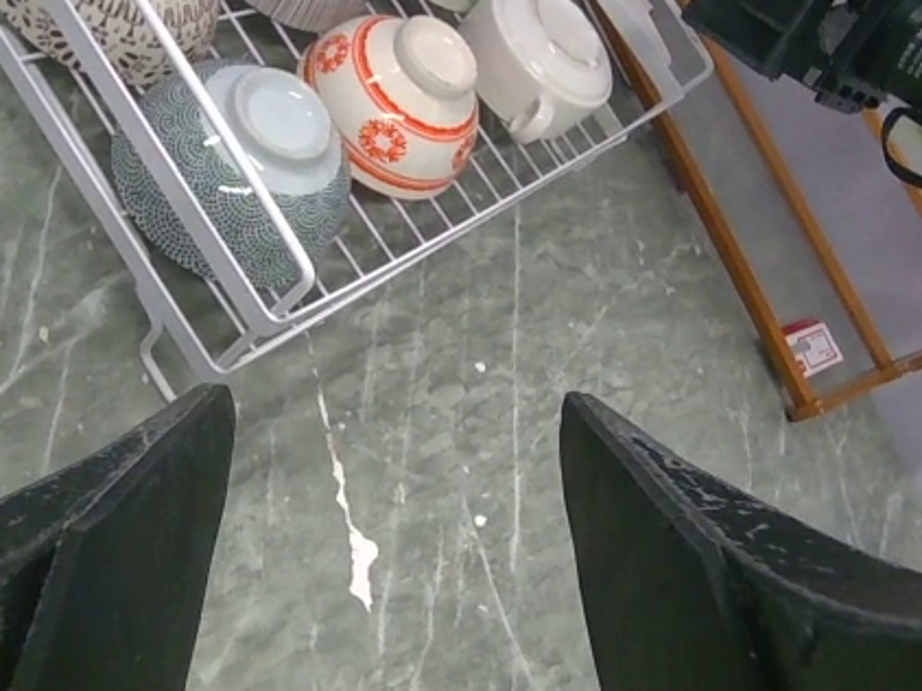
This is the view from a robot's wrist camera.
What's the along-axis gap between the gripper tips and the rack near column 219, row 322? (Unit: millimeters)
Roughly 184 mm.
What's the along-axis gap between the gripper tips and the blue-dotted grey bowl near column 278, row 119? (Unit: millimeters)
Roughly 215 mm.
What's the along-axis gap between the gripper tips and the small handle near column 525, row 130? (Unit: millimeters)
Roughly 346 mm.
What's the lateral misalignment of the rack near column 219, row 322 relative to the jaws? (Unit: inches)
I'd say 3.7 in left.
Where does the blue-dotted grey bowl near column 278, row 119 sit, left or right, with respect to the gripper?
I'd say left.
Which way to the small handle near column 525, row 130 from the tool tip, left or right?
For the small handle near column 525, row 130, it's right.
